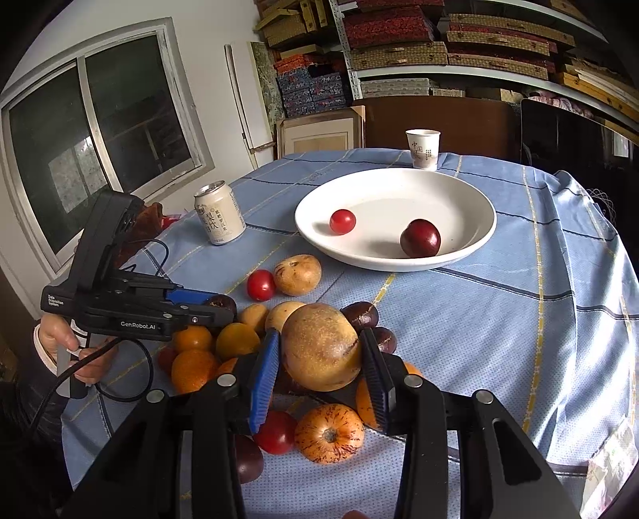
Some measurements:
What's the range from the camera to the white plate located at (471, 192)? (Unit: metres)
0.29 m
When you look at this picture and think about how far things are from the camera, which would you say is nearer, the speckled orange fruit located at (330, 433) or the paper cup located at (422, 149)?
the speckled orange fruit
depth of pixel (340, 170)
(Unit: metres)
0.53 m
